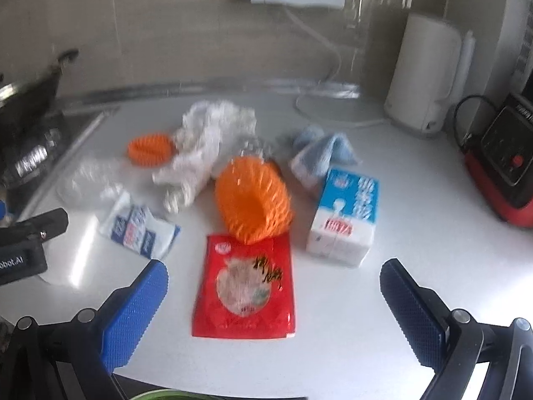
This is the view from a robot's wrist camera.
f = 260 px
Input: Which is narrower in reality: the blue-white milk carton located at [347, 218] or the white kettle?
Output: blue-white milk carton
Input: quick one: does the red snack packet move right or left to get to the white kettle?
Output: right
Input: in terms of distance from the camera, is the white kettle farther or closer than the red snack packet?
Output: farther
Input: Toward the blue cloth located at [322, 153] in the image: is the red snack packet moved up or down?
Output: up
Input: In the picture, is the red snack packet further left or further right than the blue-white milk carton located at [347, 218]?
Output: left
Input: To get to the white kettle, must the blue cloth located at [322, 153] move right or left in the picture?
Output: right
